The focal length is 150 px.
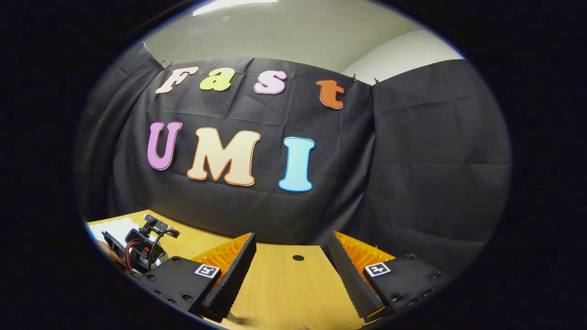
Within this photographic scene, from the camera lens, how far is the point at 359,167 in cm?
82.2

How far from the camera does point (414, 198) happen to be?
0.505 meters

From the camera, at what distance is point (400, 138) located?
65.1 centimetres

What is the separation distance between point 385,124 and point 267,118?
28.75 inches

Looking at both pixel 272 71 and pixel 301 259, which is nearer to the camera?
pixel 301 259

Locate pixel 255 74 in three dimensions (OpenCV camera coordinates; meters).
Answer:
(-0.251, -0.703, 0.741)

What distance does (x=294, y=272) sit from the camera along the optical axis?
44.7 cm

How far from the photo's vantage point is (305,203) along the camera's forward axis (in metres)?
0.725

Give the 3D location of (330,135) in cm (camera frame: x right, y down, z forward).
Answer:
(20.7, -21.6, 78.9)

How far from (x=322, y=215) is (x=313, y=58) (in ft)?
7.893

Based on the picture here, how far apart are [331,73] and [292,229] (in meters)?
1.212

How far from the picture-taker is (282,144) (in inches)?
28.73

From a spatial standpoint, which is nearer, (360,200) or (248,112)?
(248,112)

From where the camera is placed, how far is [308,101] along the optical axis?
78.2 centimetres

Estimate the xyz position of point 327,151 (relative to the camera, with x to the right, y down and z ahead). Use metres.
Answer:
(0.180, -0.112, 0.774)

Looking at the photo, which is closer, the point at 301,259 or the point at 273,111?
the point at 301,259

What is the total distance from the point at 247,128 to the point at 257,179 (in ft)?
0.990

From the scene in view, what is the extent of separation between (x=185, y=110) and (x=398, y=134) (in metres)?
1.243

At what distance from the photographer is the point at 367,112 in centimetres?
86.3

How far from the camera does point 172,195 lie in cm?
56.8

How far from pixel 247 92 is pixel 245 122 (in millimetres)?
233
